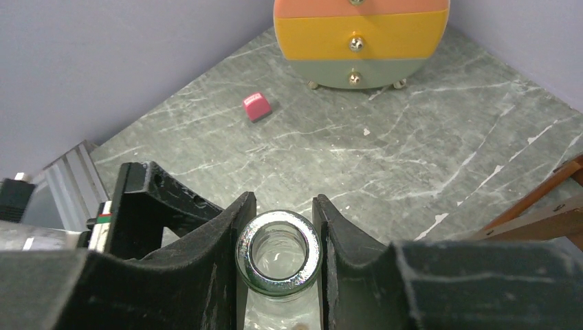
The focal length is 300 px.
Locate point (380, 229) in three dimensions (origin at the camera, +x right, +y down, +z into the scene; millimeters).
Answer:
(125, 98, 445)

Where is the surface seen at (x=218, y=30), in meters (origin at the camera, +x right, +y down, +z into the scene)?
(-0.157, -0.265, 0.592)

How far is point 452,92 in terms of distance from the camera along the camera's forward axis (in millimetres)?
511

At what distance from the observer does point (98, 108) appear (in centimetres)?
55.7

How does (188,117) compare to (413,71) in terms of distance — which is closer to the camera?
(413,71)

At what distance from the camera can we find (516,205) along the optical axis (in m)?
0.394

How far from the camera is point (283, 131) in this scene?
0.535m

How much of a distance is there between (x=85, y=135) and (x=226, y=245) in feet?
2.082

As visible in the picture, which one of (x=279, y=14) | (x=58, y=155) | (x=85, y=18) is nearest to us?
(x=279, y=14)

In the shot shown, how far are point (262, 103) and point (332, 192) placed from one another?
0.195 meters

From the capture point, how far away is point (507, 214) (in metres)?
0.390

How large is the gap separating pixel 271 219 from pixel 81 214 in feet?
1.886

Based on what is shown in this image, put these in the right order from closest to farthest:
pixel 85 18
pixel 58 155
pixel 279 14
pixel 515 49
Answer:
pixel 279 14, pixel 85 18, pixel 515 49, pixel 58 155

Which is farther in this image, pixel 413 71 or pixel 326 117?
pixel 326 117

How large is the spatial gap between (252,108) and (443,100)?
0.328 meters

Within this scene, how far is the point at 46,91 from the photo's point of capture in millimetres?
482

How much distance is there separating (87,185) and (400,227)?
0.561 m

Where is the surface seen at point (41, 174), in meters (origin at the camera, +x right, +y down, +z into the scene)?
(-0.500, 0.022, 0.577)

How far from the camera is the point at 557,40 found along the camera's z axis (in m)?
0.435

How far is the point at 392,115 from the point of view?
1.685 feet

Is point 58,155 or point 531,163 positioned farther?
point 58,155

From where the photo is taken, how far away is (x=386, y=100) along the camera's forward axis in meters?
0.525

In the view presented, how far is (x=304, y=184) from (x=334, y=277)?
0.416 meters
